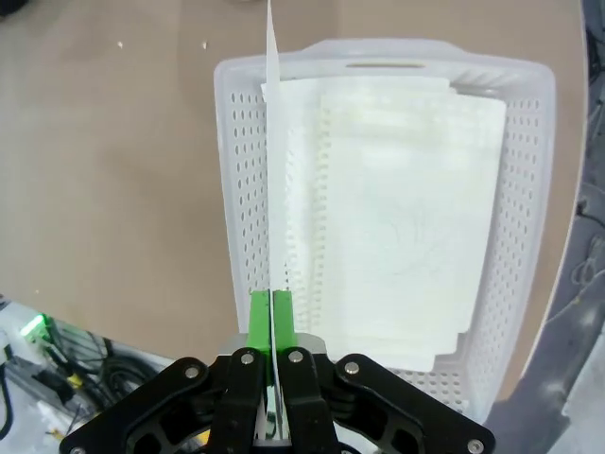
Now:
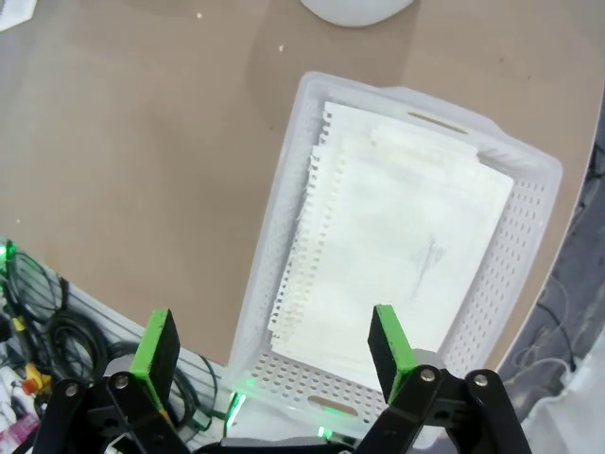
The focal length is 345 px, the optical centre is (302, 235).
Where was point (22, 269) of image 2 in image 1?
[63, 329]
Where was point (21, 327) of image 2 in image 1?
[79, 383]
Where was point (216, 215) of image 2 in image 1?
[200, 235]
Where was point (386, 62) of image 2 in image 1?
[315, 18]
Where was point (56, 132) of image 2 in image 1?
[37, 201]
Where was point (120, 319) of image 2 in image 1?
hidden
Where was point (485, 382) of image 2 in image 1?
on the gripper
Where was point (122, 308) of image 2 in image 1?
[150, 347]
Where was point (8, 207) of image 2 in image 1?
[23, 281]
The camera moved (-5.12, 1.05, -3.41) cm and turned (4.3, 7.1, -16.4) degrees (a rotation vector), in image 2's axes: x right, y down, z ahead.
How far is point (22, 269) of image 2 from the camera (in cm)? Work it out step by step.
In image 1: (63, 329)
Lens distortion: too large to triangulate
Depth by eye ≈ 63.0 cm
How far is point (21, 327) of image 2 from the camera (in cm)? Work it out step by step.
In image 1: (79, 383)
Lens distortion: too large to triangulate
Depth by eye ≈ 59.8 cm
